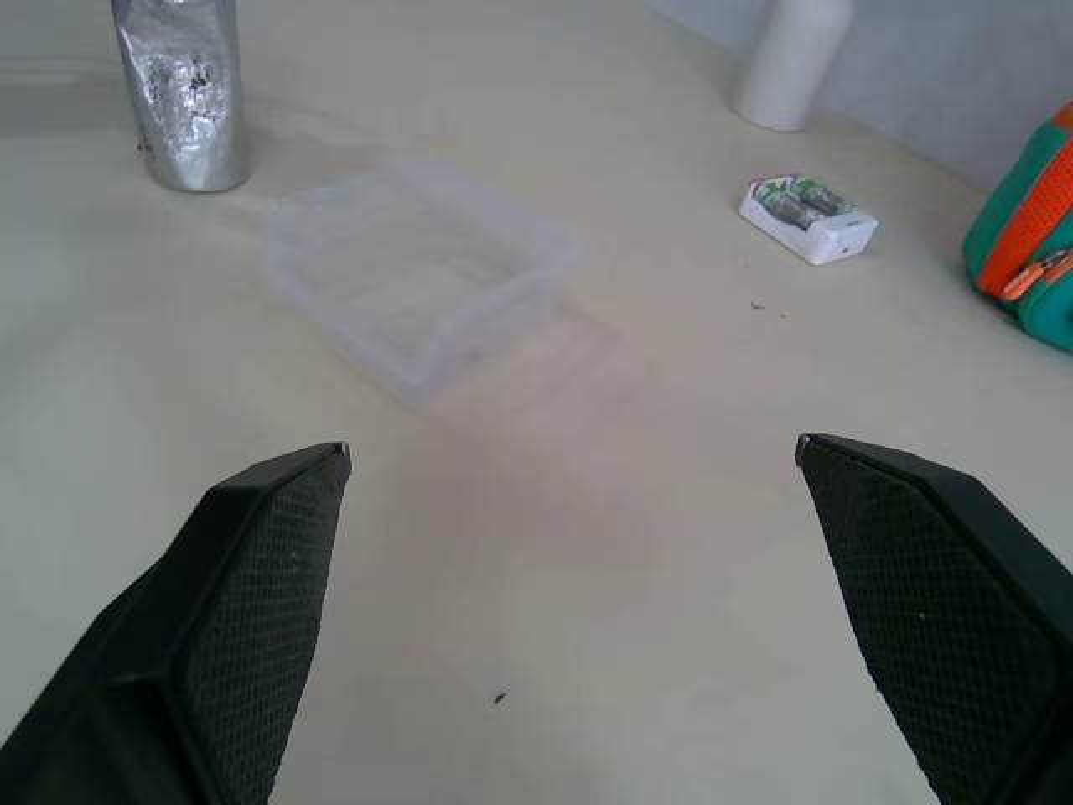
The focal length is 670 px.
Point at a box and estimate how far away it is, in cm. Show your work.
Location: (825, 233)
Endpoints: (752, 184), (861, 251)
Apparent size = √((861 - 752)² + (251 - 184)²) = 128 px
Real size ≈ 8.7 cm
Distance = focal length · real size / apparent size = 670 · 8.7 / 128 = 45.5 cm
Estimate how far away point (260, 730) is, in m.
0.07
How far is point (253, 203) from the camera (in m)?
0.34
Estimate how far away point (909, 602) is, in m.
0.07
